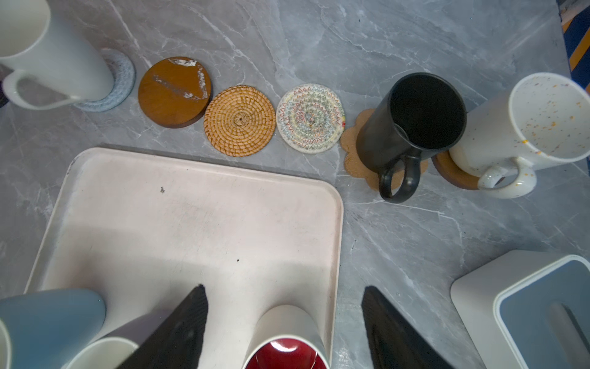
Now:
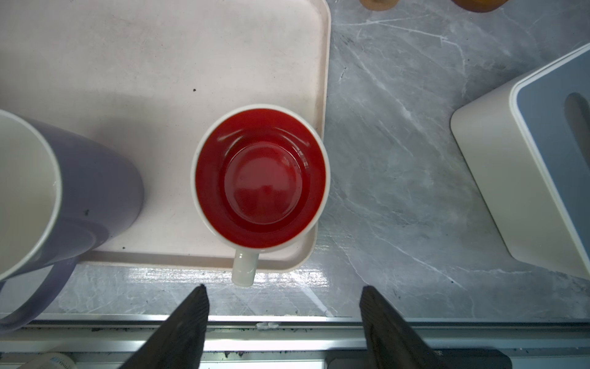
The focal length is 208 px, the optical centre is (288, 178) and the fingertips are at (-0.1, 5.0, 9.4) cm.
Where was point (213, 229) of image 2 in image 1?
out of view
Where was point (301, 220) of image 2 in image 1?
out of view
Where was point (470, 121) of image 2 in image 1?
[466, 303]
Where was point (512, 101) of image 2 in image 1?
[496, 311]
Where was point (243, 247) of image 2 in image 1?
out of view
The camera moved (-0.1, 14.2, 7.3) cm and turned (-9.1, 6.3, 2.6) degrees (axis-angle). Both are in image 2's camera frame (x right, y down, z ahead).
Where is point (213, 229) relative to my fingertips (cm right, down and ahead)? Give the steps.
In image 1: out of view, so can't triangulate
Estimated depth ≈ 12.1 cm
Right of the camera ≈ -4.4 cm
Down from the camera ≈ 2.8 cm
Offset = (right, down, depth) − fingertips = (-4.4, 2.8, 12.1) − (-0.1, 5.0, 9.4) = (-4.3, -2.2, 2.7) cm
Between the fingers? no
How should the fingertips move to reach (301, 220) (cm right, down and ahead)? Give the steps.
In image 1: out of view, so can't triangulate
Estimated depth ≈ 13.8 cm
Right of the camera ≈ 0.9 cm
Down from the camera ≈ 2.6 cm
Offset = (right, down, depth) − fingertips = (0.9, 2.6, 13.8) − (-0.1, 5.0, 9.4) = (1.0, -2.4, 4.4) cm
Between the fingers? no
